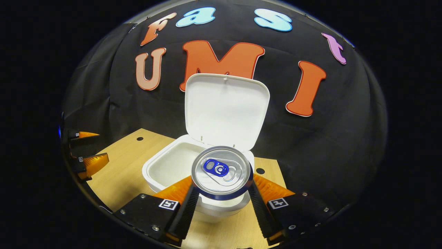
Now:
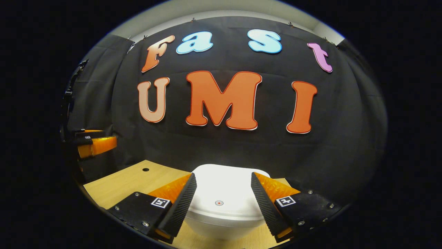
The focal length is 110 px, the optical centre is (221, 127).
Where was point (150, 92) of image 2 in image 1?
[147, 63]
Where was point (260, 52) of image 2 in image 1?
[266, 28]
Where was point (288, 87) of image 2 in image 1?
[293, 65]
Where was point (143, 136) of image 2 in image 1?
[139, 105]
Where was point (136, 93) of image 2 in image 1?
[133, 65]
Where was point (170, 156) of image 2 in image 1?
[164, 124]
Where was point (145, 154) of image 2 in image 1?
[141, 122]
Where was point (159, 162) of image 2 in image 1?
[154, 129]
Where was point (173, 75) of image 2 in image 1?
[170, 45]
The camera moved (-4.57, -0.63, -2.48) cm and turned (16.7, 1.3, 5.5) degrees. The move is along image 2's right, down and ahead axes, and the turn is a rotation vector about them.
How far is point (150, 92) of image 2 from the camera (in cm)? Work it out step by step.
Match in image 1: (147, 63)
Lens distortion: too large to triangulate
Depth by eye ≈ 56.1 cm
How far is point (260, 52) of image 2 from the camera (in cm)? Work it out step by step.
Match in image 1: (266, 28)
Lens distortion: too large to triangulate
Depth by eye ≈ 39.7 cm
